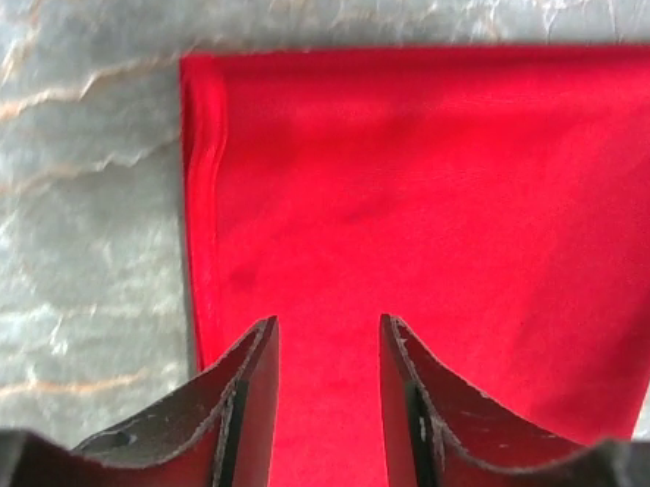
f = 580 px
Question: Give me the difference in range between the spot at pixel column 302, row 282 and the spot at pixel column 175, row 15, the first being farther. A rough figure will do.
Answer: Estimated 0.05 m.

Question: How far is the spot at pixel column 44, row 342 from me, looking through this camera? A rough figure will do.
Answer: The spot at pixel column 44, row 342 sits about 0.18 m away.

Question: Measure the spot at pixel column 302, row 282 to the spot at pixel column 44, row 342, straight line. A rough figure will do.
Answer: The distance is about 0.08 m.

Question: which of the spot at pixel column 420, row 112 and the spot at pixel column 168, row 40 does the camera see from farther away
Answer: The spot at pixel column 420, row 112 is the more distant one.

